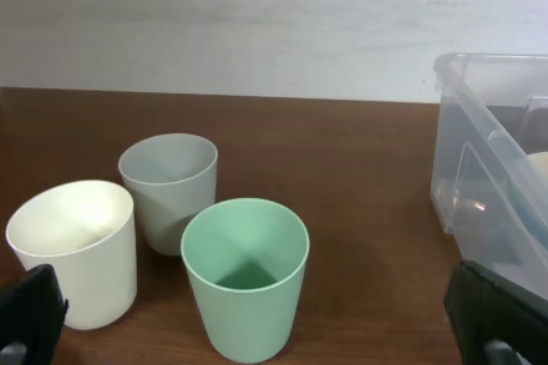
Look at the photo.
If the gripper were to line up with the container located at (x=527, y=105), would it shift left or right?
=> right
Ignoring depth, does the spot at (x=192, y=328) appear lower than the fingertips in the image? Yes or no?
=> yes
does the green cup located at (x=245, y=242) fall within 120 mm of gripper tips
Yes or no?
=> no
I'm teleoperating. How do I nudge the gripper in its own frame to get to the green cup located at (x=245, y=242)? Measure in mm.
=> left 9 mm, down 118 mm and forward 155 mm
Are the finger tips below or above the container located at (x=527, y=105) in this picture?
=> below
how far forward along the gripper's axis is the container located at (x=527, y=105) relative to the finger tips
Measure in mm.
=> 278 mm
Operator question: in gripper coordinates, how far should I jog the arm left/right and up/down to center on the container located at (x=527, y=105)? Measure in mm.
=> right 248 mm and down 60 mm
